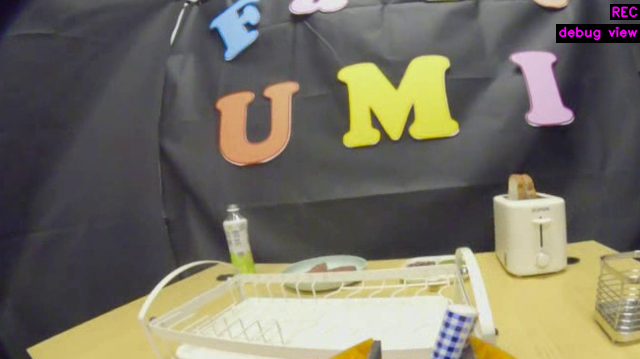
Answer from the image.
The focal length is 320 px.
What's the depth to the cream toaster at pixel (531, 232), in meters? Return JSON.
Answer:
{"value_m": 0.461}
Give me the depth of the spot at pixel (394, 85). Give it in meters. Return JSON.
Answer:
{"value_m": 0.917}
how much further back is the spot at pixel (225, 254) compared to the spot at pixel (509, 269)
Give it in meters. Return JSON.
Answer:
{"value_m": 0.547}
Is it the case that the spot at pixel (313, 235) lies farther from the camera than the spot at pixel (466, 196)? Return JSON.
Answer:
{"value": true}
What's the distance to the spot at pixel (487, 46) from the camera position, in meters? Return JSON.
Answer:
{"value_m": 0.836}
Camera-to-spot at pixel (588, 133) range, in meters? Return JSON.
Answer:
{"value_m": 0.694}
